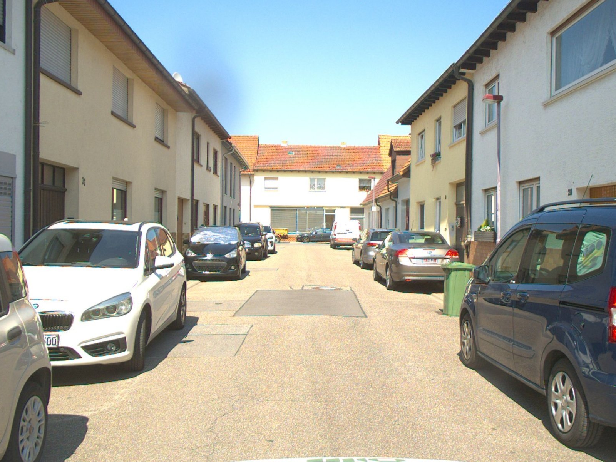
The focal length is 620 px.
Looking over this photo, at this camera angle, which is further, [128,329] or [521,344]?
[128,329]

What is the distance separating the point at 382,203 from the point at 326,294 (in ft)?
85.6

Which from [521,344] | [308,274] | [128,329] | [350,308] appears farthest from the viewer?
[308,274]

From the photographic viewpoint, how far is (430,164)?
24639 mm

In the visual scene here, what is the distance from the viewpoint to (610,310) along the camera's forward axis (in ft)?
13.4

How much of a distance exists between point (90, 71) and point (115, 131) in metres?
2.12

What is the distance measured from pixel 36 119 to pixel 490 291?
8.36 metres

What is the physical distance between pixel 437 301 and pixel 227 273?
263 inches

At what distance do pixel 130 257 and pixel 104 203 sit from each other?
23.8ft

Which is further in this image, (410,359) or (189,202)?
(189,202)

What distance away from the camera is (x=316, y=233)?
56822 mm

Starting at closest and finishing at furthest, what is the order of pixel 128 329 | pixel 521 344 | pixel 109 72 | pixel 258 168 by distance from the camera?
pixel 521 344
pixel 128 329
pixel 109 72
pixel 258 168

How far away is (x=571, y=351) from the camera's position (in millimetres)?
4519

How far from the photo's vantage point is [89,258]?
27.6 feet

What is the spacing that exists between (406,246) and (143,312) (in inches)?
366

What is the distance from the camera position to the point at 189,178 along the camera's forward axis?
1019 inches

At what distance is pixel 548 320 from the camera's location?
191 inches

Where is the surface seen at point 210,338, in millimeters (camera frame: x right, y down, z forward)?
(-1346, 1416, 8656)

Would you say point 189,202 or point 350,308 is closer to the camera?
point 350,308

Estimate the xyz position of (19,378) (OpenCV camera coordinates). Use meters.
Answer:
(-1.66, 0.81, 3.62)

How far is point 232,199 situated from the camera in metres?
42.3

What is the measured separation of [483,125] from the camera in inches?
686

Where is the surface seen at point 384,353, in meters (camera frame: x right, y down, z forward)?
(0.93, 1.42, 7.54)
